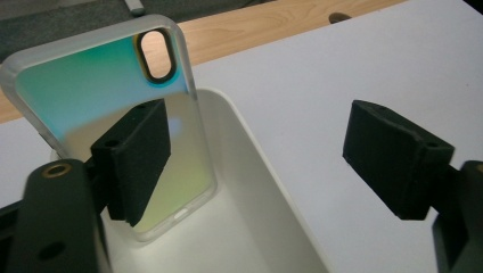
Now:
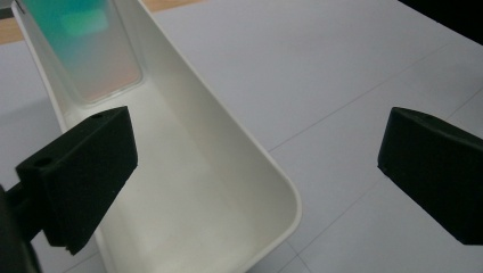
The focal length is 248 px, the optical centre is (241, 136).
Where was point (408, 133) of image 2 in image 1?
on the gripper
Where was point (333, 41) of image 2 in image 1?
[447, 113]
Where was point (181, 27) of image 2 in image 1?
[256, 86]
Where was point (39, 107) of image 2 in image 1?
hidden
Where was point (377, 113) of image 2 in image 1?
out of view
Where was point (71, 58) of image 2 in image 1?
hidden
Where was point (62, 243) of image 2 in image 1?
on the gripper
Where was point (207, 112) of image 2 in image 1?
out of view
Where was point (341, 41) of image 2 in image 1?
[457, 113]
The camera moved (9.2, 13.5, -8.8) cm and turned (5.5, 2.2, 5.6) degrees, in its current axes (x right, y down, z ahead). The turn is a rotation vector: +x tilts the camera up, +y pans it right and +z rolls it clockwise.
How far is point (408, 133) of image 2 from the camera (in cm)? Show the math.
Match in image 1: it moves with the camera, so can't triangulate
Depth by eye ≈ 7.6 cm
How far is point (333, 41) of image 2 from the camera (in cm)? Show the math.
Match in image 1: (447, 113)
Lens distortion: small
Corrected for the turn = (447, 113) rotated by (-5.5, -2.2, -5.6) degrees = (428, 118)
Disparity in x = 428 − 333 = 95 px
Pixels from centre = 428 − 241 = 187 px
Depth = (focal length × move right − pixels from centre × move ahead) ÷ disparity = (248 × 9.2 − 187 × (-8.8)) ÷ 95 = (2281.6 − (-1645.6)) ÷ 95 = 3927.2 ÷ 95 = 41.3 cm
